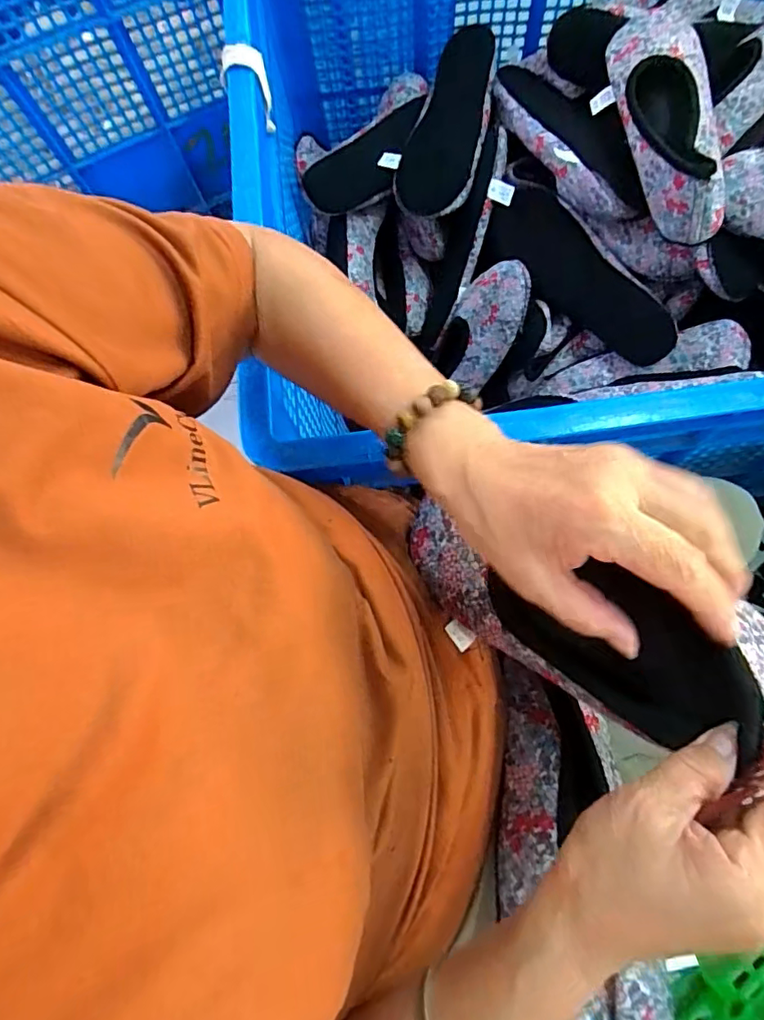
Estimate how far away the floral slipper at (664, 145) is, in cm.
55.9
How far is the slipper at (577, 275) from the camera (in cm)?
65.6
